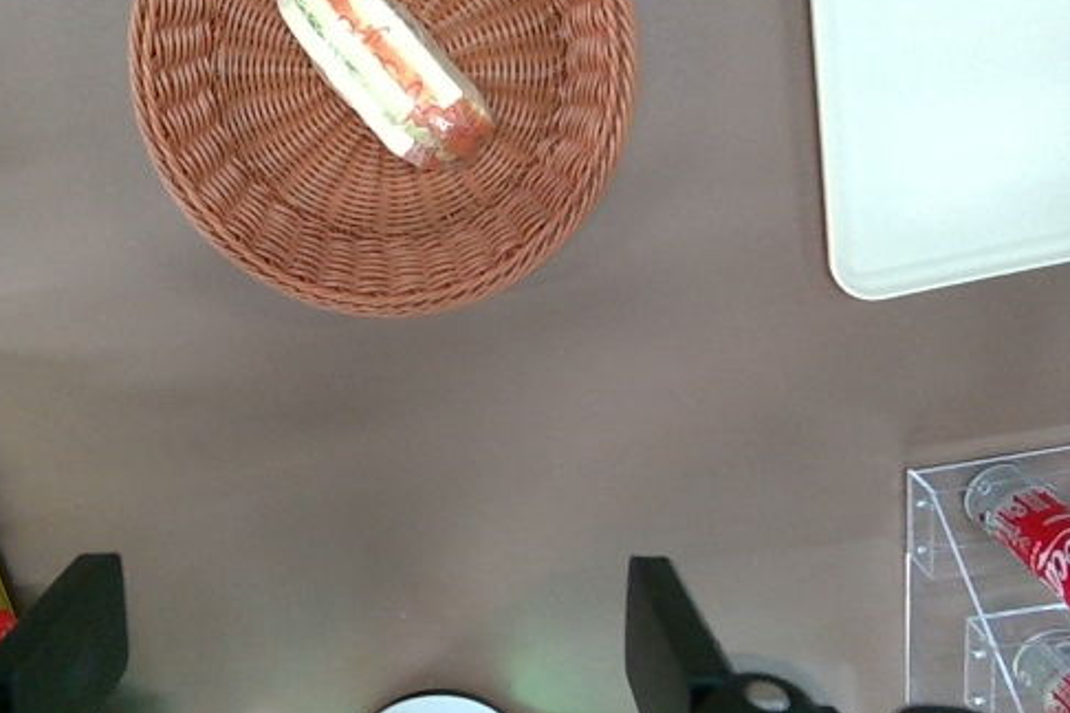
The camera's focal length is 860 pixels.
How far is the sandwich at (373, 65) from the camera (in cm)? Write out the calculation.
True span ≈ 5.3 cm
Edge pixels: (341, 96), (415, 27)
Span in pixels = √((415 − 341)² + (96 − 27)²) = 101 px
Distance = focal length × true span / span in pixels = 860 × 5.3 / 101 = 45.1 cm
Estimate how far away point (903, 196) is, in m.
0.571
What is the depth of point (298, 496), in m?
0.645
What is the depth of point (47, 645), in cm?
11.9
